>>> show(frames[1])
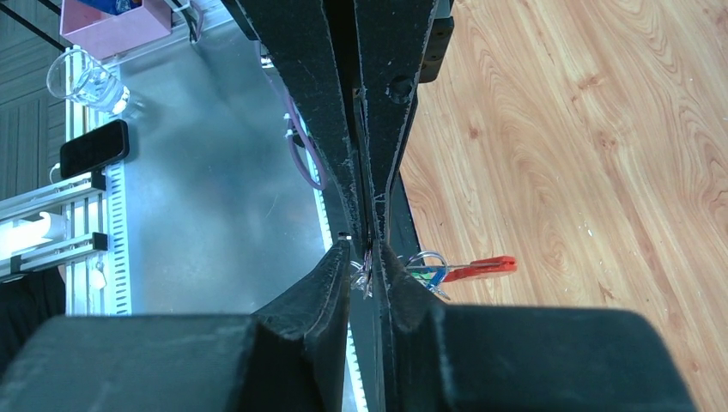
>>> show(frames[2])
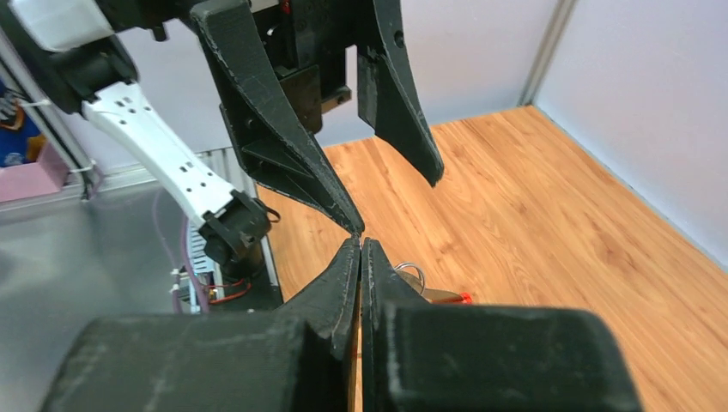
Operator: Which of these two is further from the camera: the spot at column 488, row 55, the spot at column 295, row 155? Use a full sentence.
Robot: Of the spot at column 488, row 55 and the spot at column 295, row 155, the camera is farther from the spot at column 488, row 55.
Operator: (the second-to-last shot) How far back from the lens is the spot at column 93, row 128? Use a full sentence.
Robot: The photo places the spot at column 93, row 128 at a depth of 27.3 in.
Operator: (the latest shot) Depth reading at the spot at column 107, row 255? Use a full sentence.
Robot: The spot at column 107, row 255 is at a depth of 23.6 in.
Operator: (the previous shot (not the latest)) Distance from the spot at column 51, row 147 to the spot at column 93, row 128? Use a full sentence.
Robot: The spot at column 93, row 128 and the spot at column 51, row 147 are 66.4 in apart.
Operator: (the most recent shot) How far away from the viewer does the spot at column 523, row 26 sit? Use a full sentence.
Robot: The spot at column 523, row 26 sits 31.8 in from the camera.
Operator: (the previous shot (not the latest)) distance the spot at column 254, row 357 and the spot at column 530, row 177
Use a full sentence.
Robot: The estimated distance from the spot at column 530, row 177 to the spot at column 254, row 357 is 20.4 in.
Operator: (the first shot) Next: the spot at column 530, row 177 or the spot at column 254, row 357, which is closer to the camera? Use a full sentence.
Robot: Weighing the spot at column 530, row 177 against the spot at column 254, row 357 for camera distance, the nearer is the spot at column 254, row 357.
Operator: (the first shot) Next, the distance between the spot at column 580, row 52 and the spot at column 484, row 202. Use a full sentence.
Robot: The distance of the spot at column 580, row 52 from the spot at column 484, row 202 is about 10.1 in.
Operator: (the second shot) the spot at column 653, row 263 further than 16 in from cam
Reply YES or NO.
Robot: YES
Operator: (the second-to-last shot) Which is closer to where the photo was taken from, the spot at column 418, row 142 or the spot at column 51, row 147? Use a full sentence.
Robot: For the spot at column 418, row 142 versus the spot at column 51, row 147, closer to the camera is the spot at column 418, row 142.
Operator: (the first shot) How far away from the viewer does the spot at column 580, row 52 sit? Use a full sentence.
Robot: The spot at column 580, row 52 is at a depth of 20.3 in.
